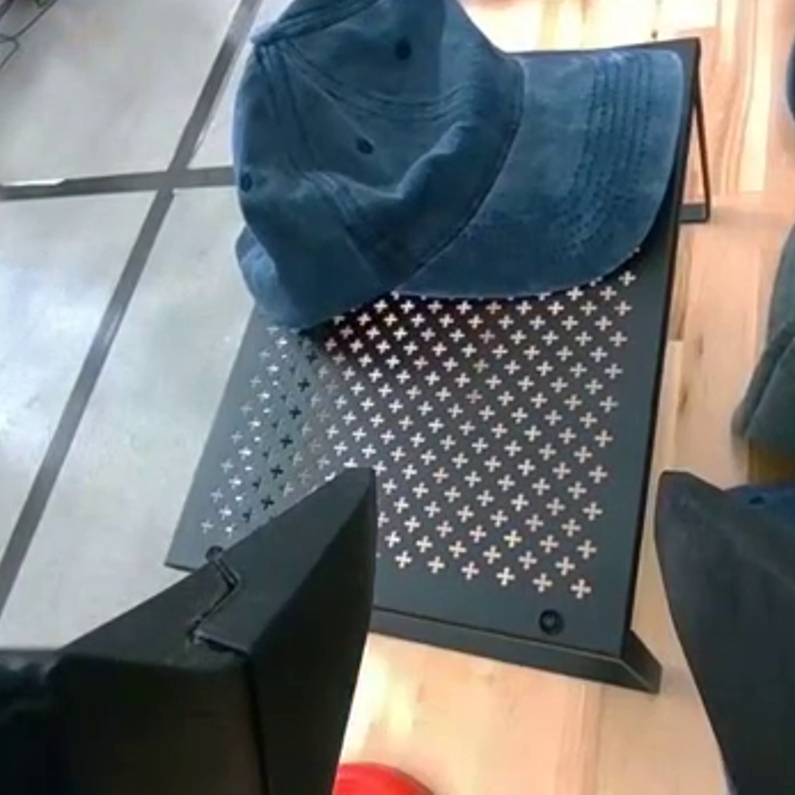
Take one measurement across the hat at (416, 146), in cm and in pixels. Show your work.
True size: about 20.5 cm
Edge pixels: (234, 151), (676, 140)
Apparent size = sqrt((676 - 234)^2 + (151 - 140)^2) = 442 px
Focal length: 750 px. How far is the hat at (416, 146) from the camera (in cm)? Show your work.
Depth = focal length * true size / apparent size = 750 * 20.5 / 442 = 34.8 cm
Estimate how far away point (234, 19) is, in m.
2.465
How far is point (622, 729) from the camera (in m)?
0.409
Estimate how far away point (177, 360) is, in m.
1.860
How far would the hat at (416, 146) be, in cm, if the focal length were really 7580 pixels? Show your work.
Depth = focal length * true size / apparent size = 7580 * 20.5 / 442 = 351.6 cm
